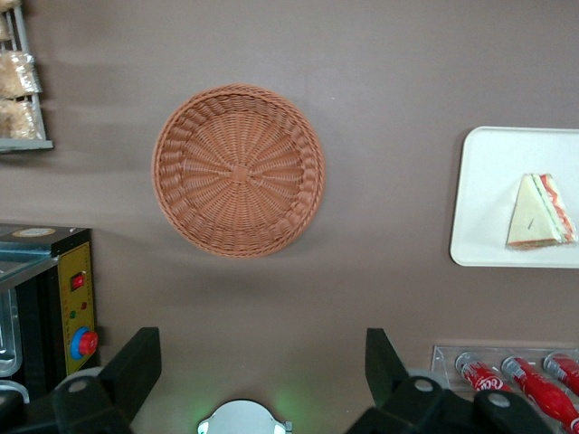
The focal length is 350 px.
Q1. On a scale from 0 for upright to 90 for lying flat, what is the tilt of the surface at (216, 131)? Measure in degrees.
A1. 88°

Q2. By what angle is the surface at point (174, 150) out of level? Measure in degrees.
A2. 53°

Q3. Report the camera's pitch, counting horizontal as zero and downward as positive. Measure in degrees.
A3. 79°

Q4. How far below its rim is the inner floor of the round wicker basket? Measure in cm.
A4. 4.3 cm

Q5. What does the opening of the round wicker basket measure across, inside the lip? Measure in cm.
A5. 27.5 cm

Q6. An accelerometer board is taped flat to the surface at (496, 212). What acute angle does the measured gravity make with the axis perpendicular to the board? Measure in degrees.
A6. 0°

